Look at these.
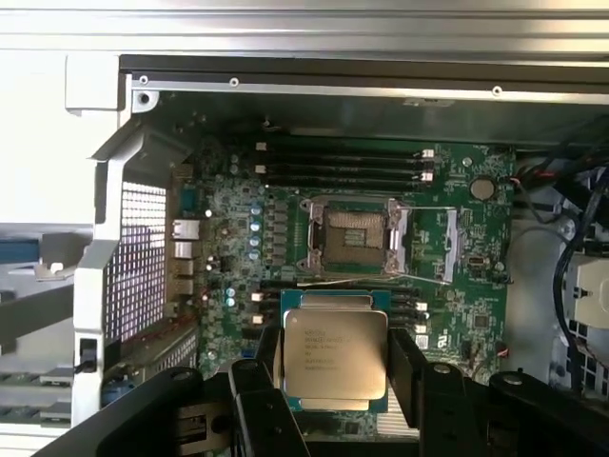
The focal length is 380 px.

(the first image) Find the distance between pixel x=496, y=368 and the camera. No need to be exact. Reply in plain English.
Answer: 347 mm.
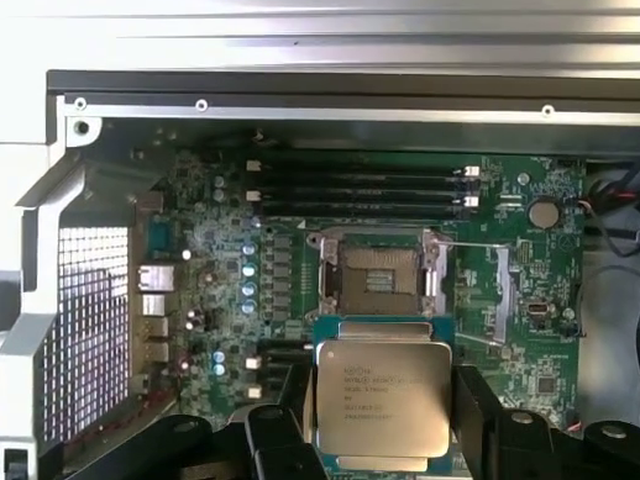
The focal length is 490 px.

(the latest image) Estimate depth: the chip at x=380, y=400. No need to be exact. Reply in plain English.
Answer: Roughly 140 mm.
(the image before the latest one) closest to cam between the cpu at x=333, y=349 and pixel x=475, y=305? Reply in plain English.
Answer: That would be the cpu at x=333, y=349.
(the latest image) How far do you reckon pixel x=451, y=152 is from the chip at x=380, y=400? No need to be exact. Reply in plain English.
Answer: Looks like 236 mm.
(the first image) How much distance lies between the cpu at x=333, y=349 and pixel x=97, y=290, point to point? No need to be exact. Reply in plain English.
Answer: Straight line: 146 mm.
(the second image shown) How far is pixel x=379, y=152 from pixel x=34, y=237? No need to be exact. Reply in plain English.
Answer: 217 mm
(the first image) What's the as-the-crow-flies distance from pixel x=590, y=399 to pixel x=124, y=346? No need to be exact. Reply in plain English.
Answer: ~373 mm
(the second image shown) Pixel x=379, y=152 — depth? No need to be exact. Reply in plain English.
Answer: Pixel x=379, y=152 sits about 343 mm away.
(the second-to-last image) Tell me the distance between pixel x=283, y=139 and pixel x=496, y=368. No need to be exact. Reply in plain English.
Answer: Around 291 mm.
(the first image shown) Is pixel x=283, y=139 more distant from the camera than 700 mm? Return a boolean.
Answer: False
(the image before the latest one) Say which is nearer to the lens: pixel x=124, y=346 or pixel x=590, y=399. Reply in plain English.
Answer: Pixel x=124, y=346 sits closer.
